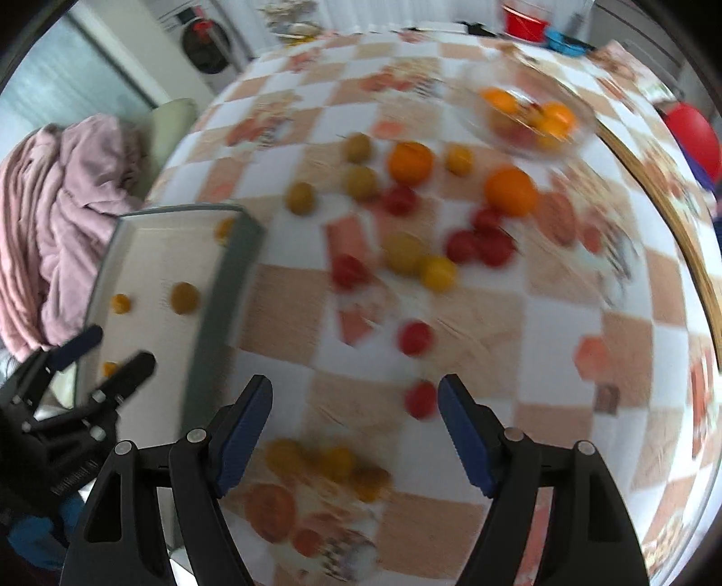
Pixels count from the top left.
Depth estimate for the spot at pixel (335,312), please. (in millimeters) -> about 181 mm
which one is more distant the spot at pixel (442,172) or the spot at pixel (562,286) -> the spot at pixel (442,172)
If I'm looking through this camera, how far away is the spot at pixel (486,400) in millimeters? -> about 144 mm
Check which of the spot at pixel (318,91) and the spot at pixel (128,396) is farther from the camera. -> the spot at pixel (318,91)
